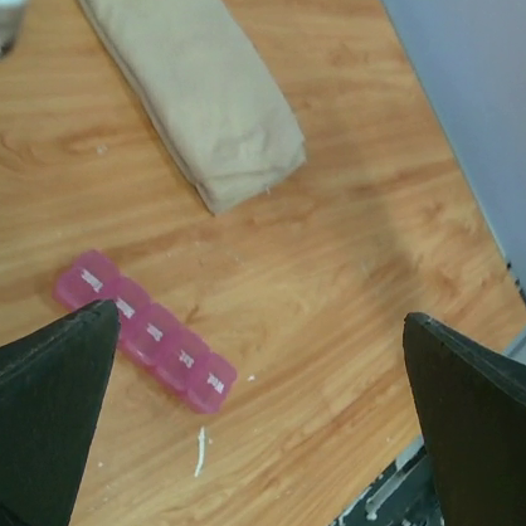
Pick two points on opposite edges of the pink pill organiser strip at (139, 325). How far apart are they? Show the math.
Physical span: about 14.2 cm
Opposite edges: (68, 268), (226, 395)
Span in the image = sqrt((226 - 68)^2 + (395 - 268)^2) = 203 px
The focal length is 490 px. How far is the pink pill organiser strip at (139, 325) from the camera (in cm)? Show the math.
Distance from the camera = focal length * physical span / span in the image = 490 * 14.2 / 203 = 34.3 cm
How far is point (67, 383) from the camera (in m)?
0.11
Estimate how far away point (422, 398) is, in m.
0.13
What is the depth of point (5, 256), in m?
0.32
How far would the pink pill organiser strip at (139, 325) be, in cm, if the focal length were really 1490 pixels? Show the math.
Distance from the camera = focal length * physical span / span in the image = 1490 * 14.2 / 203 = 104.2 cm
